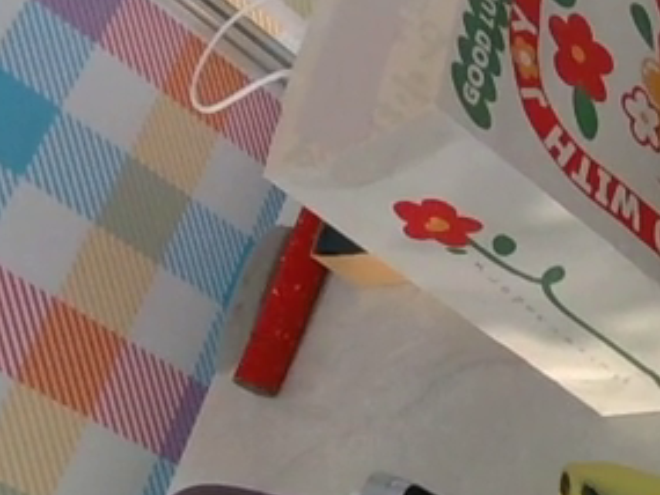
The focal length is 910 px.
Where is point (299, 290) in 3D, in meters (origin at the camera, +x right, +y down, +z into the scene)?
(-0.028, 0.037, 0.830)

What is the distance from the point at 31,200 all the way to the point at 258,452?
334 millimetres

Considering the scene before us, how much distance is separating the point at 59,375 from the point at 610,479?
0.85m

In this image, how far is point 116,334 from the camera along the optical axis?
92.6cm

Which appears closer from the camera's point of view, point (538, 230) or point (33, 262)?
point (538, 230)

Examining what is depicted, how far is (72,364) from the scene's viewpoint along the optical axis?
0.89 metres

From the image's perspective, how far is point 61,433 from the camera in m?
0.88

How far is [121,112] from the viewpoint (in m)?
0.96

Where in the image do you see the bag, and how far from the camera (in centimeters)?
(543,139), 38.2 centimeters

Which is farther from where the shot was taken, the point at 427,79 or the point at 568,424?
the point at 568,424

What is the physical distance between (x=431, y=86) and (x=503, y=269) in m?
0.12

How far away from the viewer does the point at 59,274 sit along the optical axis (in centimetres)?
89.3

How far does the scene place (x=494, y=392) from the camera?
0.63 metres

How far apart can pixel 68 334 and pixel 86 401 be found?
0.07m

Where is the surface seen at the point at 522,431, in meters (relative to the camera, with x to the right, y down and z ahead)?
(0.120, 0.115, 0.598)

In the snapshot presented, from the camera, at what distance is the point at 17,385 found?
0.85m

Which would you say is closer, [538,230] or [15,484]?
[538,230]

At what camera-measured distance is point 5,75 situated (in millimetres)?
880
